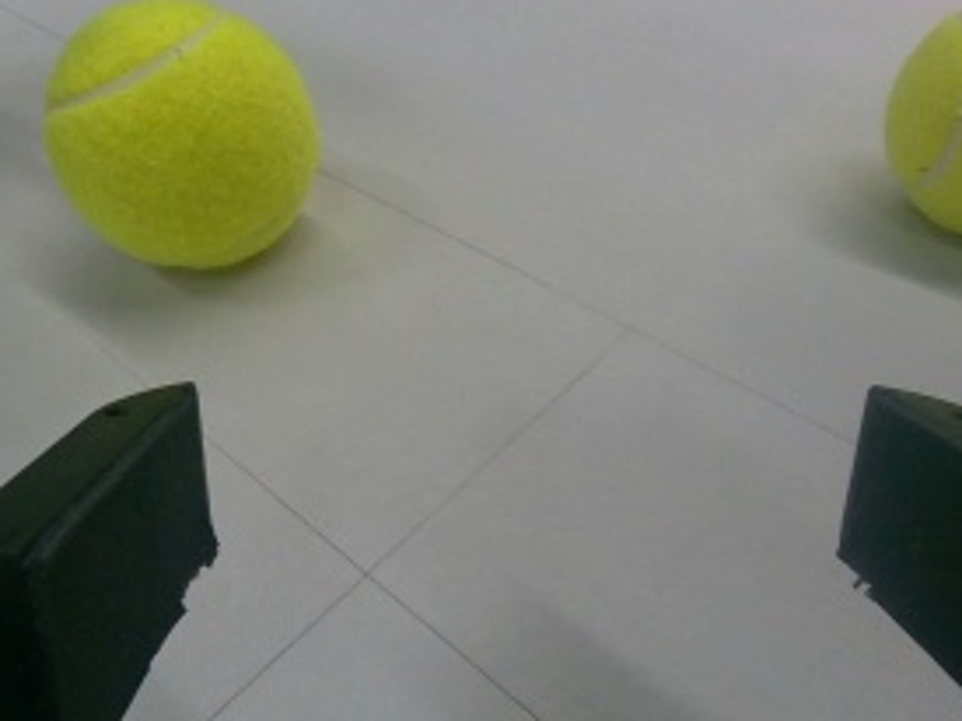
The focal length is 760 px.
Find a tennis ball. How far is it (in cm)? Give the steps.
Location: (180, 131)
Endpoints: (47, 133), (316, 133)
Size in the image = 316 − 47 = 269 px
Real size ≈ 6.2 cm
Distance from the camera = focal length × real size ÷ size in the image = 760 × 6.2 ÷ 269 = 17.5 cm
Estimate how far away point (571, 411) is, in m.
0.174
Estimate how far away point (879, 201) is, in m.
0.231
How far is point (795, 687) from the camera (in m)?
0.129
